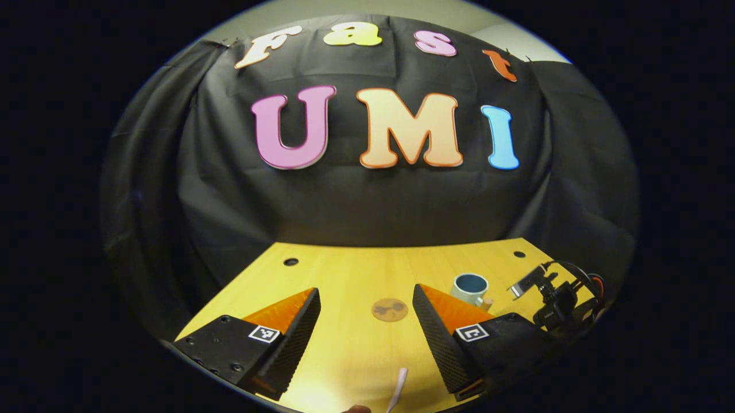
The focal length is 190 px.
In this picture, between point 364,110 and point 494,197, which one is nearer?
point 364,110

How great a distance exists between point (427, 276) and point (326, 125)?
589mm

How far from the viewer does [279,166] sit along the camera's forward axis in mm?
535

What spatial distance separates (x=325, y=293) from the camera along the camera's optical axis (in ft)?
1.362

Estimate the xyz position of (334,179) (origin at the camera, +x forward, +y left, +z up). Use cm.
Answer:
(57.4, 10.6, 11.3)

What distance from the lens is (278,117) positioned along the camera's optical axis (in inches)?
18.63

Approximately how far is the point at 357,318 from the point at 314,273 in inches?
8.85

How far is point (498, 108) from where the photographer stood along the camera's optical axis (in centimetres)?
47.1

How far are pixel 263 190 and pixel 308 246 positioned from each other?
0.296 meters

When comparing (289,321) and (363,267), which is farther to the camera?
(363,267)

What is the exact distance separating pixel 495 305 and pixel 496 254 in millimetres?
312

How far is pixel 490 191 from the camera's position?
0.586 meters

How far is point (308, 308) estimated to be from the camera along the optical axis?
105 mm

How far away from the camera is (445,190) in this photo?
23.46 inches

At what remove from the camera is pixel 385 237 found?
665 millimetres

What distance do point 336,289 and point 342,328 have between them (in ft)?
0.463

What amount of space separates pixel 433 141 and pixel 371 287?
0.536 metres

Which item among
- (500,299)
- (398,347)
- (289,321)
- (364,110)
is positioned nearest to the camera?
(289,321)

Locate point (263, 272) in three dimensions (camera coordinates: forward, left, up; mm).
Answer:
(476, 322, -217)

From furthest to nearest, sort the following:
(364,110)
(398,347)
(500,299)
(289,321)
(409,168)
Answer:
(409,168)
(364,110)
(500,299)
(398,347)
(289,321)

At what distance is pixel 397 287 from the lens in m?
0.444

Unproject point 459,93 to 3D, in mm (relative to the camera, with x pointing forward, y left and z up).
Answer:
(470, -332, 479)

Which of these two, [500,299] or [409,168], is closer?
[500,299]
